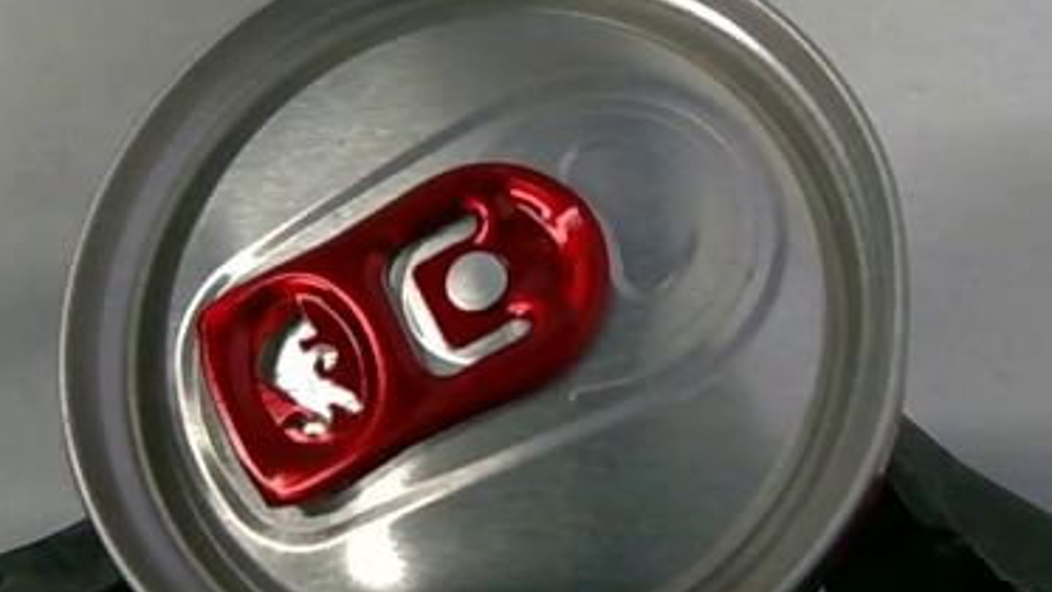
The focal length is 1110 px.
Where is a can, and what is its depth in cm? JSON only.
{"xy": [483, 348], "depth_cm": 8.9}
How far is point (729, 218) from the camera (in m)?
0.092
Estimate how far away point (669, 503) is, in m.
0.084
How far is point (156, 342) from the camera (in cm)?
9.2
